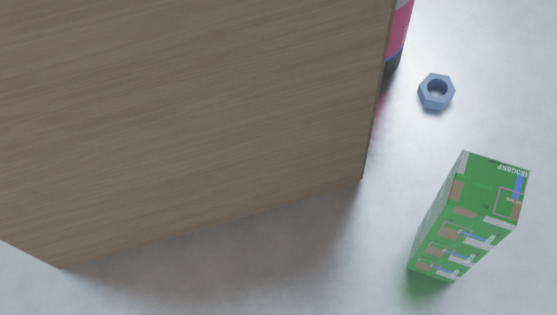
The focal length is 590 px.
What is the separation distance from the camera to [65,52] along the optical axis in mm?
277

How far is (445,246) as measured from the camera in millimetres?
440

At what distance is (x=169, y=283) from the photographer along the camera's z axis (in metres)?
0.547

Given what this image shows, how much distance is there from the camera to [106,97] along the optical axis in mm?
320

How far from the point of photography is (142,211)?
483 millimetres

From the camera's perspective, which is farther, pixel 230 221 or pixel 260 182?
pixel 230 221

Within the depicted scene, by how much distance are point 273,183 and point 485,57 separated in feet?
0.917

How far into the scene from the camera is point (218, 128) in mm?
388

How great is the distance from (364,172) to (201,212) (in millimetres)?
166

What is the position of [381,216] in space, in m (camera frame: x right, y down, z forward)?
(0.099, 0.057, 0.559)

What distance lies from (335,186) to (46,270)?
0.288 metres

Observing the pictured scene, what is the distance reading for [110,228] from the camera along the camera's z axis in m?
0.497

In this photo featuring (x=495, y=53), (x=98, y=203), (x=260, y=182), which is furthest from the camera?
(x=495, y=53)

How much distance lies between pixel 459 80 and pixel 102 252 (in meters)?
0.396

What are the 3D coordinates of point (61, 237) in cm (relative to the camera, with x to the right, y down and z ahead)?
(-18.0, 6.7, 48.6)

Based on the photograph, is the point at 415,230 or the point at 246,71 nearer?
the point at 246,71

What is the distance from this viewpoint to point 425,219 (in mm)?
495
